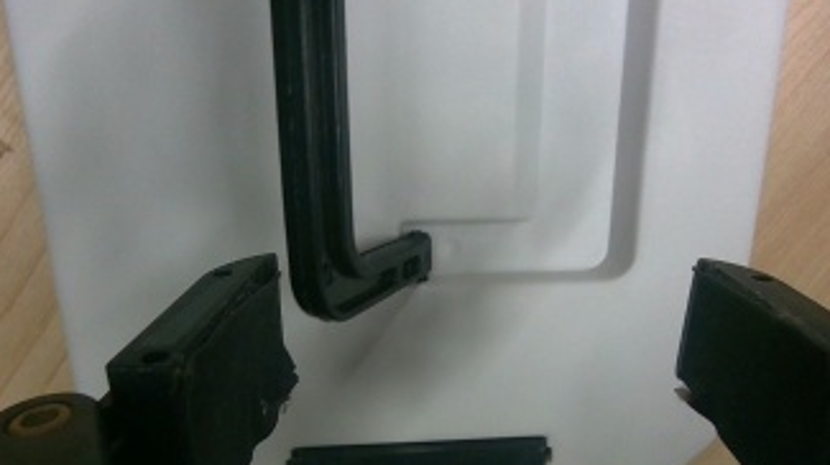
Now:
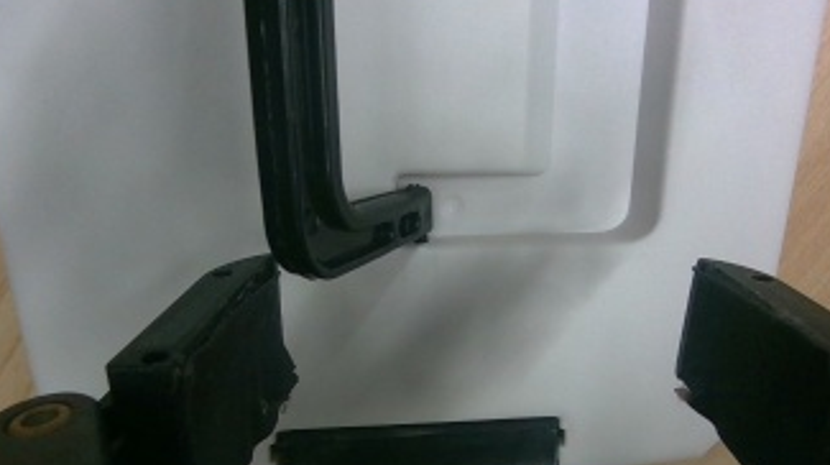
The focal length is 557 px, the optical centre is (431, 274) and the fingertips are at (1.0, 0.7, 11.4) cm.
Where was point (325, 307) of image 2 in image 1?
[338, 342]
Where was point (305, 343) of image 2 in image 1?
[319, 370]
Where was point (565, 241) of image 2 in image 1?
[552, 279]
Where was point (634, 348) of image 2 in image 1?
[615, 373]
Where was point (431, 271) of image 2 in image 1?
[431, 305]
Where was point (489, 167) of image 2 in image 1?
[481, 214]
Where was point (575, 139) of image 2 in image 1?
[559, 185]
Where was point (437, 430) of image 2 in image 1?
[437, 448]
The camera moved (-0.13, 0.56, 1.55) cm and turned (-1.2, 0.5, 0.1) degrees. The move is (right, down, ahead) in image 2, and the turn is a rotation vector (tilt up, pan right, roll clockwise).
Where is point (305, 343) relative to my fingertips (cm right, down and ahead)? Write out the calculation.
Match in image 1: (319, 370)
Lens distortion: small
Corrected for the turn = (319, 370) rotated by (1.2, -0.5, -0.1) degrees = (314, 358)
Parallax in y = 358 - 343 = 15 px
Pixels from centre = 358 - 274 = 84 px
Depth = (focal length × move down - pixels from centre × move ahead) / parallax = (557 × 0.56 - 84 × 1.55) / 15 = (311.92 - 130.2) / 15 = 181.72 / 15 = 12.1 cm
Right of the camera = (x - centre x) × depth / focal length = (305 - 431) × 12.1 / 557 = -2.7 cm
Down from the camera = (y - centre y) × depth / focal length = (343 - 274) × 12.1 / 557 = 1.5 cm
Offset = (right, down, depth) - fingertips = (-2.7, 1.5, 12.1) - (1.0, 0.7, 11.4) = (-3.7, 0.8, 0.7) cm
Between the fingers? maybe
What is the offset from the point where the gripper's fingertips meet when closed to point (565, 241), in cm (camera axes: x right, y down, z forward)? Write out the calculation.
Match in image 1: (552, 279)
Lens distortion: small
Corrected for the turn = (552, 279) rotated by (1.2, -0.5, -0.1) degrees = (547, 267)
Parallax in y = 267 - 241 = 26 px
Pixels from centre = 267 - 274 = -7 px
Depth = (focal length × move down - pixels from centre × move ahead) / parallax = (557 × 0.56 - (-7) × 1.55) / 26 = (311.92 - (-10.85)) / 26 = 322.77 / 26 = 12.4 cm
Right of the camera = (x - centre x) × depth / focal length = (565 - 431) × 12.4 / 557 = 3.0 cm
Down from the camera = (y - centre y) × depth / focal length = (241 - 274) × 12.4 / 557 = -0.7 cm
Offset = (right, down, depth) - fingertips = (3.0, -0.7, 12.4) - (1.0, 0.7, 11.4) = (2.0, -1.4, 1.0) cm
Between the fingers? maybe
